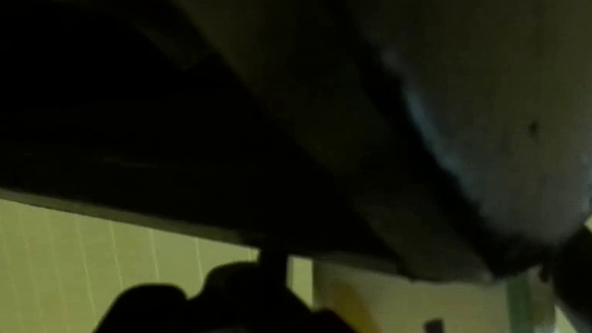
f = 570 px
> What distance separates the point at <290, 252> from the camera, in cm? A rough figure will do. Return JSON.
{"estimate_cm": 12}
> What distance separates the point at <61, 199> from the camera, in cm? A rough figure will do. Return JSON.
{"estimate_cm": 17}
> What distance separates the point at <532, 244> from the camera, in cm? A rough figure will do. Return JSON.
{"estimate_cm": 10}
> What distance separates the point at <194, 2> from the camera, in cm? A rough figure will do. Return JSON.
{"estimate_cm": 6}
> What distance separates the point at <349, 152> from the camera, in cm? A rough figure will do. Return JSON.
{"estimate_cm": 7}
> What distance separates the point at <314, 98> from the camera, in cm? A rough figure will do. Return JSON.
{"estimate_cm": 6}
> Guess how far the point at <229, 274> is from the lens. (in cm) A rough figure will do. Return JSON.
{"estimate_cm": 12}
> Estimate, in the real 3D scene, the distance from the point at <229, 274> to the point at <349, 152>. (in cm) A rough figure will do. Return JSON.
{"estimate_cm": 6}
